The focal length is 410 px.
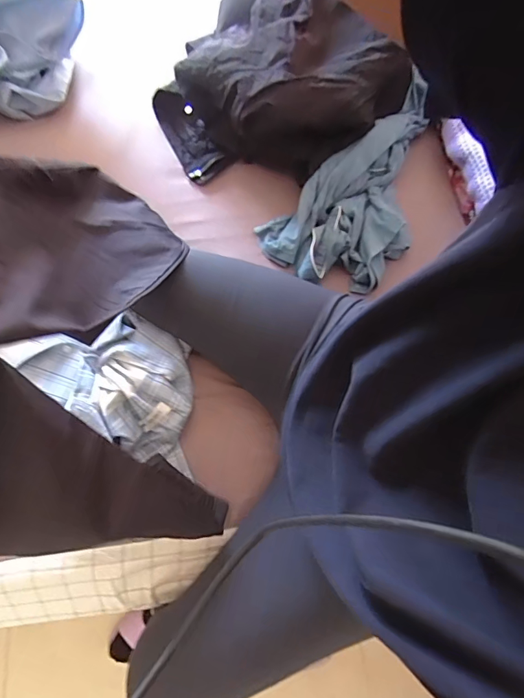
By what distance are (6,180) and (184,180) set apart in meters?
0.43

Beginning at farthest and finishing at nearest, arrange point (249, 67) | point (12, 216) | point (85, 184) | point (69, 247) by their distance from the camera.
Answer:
point (249, 67) → point (85, 184) → point (69, 247) → point (12, 216)

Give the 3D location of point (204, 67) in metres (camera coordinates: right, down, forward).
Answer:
(-0.102, -0.494, 0.697)

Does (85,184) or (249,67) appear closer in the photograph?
(85,184)

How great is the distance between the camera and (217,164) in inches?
31.44

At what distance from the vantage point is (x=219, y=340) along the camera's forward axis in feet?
2.01

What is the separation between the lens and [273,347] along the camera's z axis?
2.005ft

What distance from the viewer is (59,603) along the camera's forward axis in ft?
1.94

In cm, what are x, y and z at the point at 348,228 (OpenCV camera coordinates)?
(14.6, -20.7, 69.4)

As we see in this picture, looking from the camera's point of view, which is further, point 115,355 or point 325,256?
point 325,256

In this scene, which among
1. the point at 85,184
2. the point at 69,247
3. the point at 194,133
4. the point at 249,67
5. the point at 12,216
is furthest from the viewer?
the point at 194,133

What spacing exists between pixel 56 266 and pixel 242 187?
415mm

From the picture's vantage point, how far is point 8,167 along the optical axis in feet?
1.33

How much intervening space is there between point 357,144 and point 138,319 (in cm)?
48.3

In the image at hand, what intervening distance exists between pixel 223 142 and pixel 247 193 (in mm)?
135

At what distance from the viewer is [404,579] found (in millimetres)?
242

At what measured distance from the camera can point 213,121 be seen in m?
0.77

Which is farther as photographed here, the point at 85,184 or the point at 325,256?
the point at 325,256

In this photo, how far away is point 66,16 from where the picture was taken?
0.77 m

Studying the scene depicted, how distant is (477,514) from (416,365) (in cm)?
8.4

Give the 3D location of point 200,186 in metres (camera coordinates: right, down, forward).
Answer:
(-0.121, -0.317, 0.783)

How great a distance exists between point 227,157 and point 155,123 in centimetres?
18.1

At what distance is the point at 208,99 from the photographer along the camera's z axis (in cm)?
73.0
